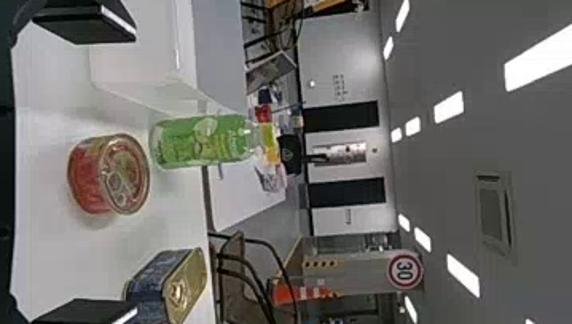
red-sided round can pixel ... [109, 174]
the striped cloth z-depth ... not visible
